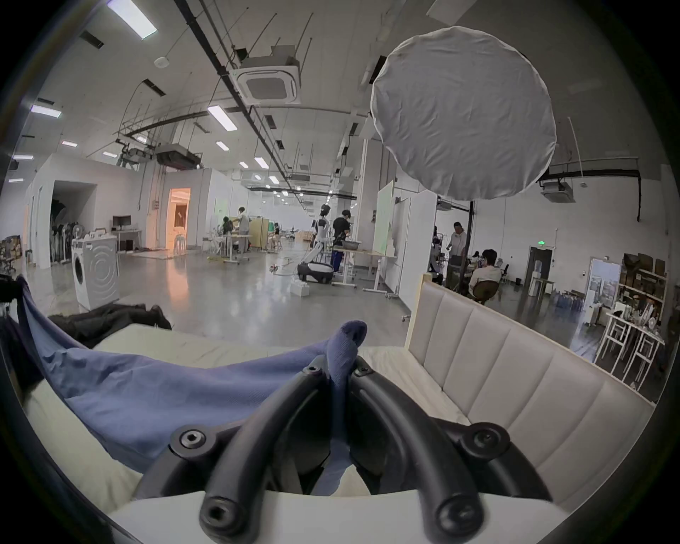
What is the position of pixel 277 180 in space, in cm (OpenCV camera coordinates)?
(-236.3, -347.9, 688.5)

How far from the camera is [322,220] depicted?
3.760m

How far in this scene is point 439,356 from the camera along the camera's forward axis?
2.183 feet

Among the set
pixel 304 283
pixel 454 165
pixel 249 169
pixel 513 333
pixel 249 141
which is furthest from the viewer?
pixel 249 169

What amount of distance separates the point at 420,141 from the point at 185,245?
7.132 meters

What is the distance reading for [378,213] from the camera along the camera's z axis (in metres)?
4.296

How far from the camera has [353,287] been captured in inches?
152.74

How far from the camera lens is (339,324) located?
2.273 m

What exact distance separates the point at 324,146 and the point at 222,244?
490.7 centimetres

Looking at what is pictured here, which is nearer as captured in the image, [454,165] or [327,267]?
[454,165]

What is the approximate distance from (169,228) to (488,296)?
29.386 feet

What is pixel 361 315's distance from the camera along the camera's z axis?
101.90 inches

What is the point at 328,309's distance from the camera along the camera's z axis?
2666 mm

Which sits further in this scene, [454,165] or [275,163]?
[275,163]

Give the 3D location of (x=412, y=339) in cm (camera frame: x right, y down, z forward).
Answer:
(34.4, 31.8, 88.2)

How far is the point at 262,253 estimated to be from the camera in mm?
6486

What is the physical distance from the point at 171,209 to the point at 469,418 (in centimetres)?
849.0

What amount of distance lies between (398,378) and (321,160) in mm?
7990

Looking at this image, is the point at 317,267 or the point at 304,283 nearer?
the point at 304,283

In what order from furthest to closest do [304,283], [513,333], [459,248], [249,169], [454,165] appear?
1. [249,169]
2. [459,248]
3. [304,283]
4. [454,165]
5. [513,333]

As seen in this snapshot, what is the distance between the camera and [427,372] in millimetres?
718

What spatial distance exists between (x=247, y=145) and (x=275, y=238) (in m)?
3.685

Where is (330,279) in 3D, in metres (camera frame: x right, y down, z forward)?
(-0.197, 0.135, 3.938)
